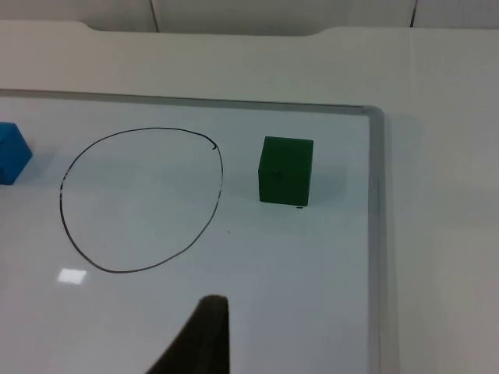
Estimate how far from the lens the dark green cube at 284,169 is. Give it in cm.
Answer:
about 45.1 cm
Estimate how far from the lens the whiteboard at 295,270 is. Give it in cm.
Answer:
about 43.5 cm
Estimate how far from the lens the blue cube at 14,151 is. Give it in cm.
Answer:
about 53.7 cm
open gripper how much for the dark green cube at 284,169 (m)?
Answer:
about 0.049 m
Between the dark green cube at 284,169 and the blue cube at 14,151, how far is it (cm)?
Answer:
about 31.0 cm
